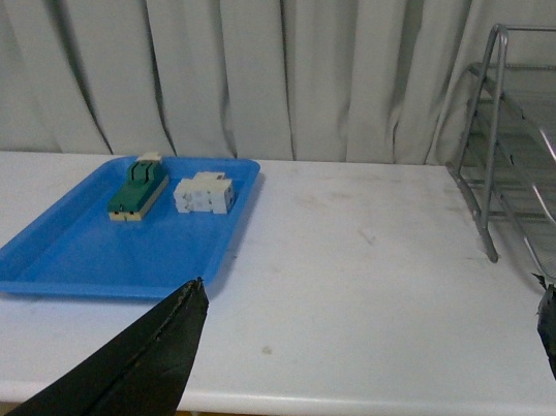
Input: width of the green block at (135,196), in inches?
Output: 2.1 inches
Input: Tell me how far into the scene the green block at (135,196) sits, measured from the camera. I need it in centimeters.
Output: 59.4 centimeters
